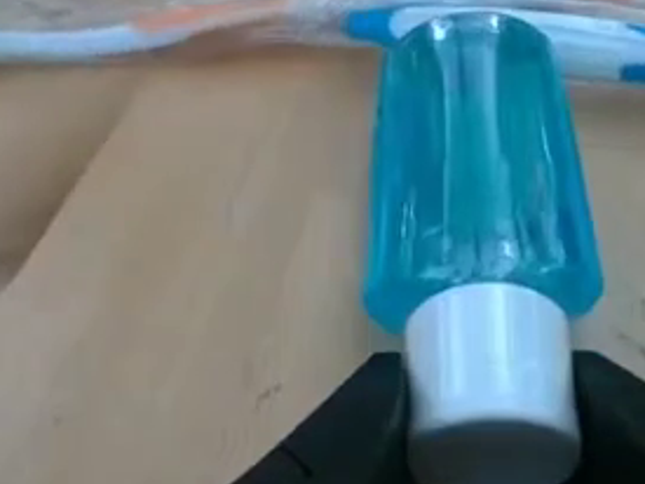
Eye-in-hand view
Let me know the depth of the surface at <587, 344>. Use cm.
I'd estimate 10.9 cm.
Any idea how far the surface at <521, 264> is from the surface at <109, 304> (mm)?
~64 mm
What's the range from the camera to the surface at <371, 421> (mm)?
80 mm, roughly.
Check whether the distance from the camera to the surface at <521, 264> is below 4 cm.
No.
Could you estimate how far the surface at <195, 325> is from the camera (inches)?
Maybe 4.6 in.
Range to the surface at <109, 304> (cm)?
It's roughly 12.1 cm from the lens.
